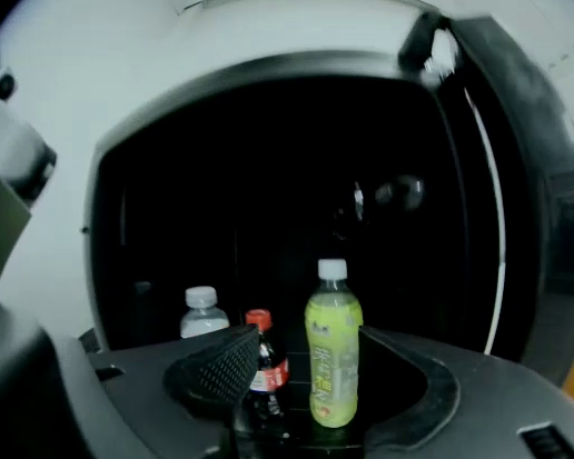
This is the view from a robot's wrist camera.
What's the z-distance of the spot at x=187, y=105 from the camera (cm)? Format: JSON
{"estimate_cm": 10.4}
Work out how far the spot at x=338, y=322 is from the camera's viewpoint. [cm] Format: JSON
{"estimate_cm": 13.7}
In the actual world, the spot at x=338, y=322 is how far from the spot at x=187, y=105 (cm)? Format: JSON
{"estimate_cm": 22.1}
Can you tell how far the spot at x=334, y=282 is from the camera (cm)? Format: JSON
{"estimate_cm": 15.7}
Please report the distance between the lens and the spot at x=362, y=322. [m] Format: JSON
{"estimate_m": 0.143}
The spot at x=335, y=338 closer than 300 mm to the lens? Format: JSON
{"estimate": true}
